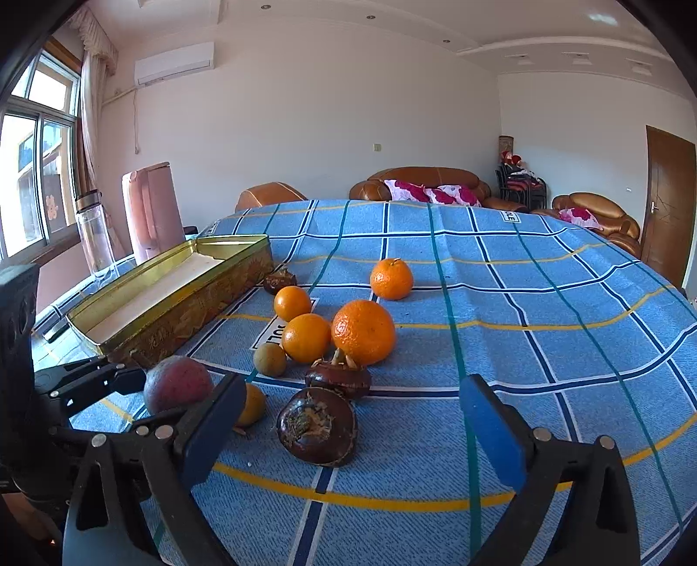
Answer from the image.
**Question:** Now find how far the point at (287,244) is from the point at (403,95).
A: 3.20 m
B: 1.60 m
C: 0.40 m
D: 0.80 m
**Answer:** A

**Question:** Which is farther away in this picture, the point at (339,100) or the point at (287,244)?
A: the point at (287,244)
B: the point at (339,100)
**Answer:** B

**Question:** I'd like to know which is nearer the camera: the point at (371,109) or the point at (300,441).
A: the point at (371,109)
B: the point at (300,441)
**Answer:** B

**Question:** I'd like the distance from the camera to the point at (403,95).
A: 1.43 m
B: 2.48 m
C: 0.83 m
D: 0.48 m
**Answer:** B

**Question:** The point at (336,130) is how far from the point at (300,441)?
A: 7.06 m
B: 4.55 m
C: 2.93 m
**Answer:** C

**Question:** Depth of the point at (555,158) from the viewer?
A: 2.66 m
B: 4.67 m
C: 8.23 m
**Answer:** A

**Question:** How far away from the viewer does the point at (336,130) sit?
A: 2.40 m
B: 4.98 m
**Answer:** A

